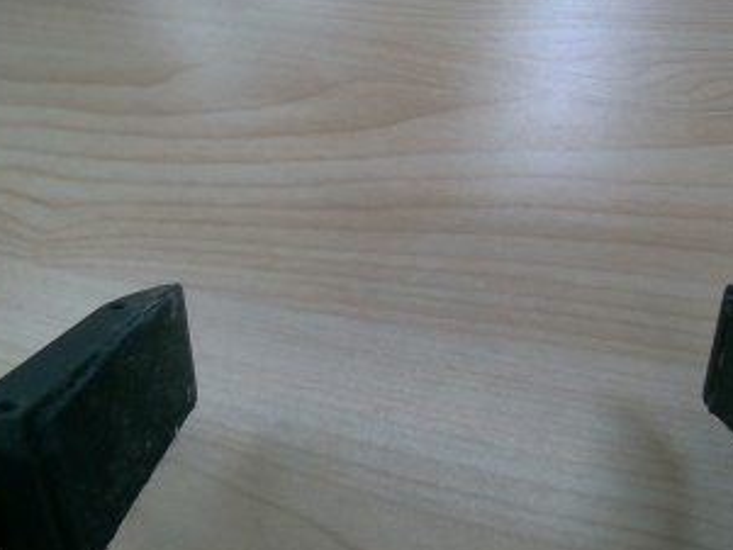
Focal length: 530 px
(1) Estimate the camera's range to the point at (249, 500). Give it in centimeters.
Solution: It's about 10.6 centimeters away.
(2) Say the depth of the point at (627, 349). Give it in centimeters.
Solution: The point at (627, 349) sits about 11.5 centimeters away.
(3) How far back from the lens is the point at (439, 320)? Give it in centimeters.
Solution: I'd estimate 12.4 centimeters.
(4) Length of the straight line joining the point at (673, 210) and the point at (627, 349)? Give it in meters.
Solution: Around 0.045 meters, point to point.
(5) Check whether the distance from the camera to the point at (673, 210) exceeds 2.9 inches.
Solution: Yep.
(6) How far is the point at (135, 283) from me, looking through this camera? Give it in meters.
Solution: That's 0.136 meters.
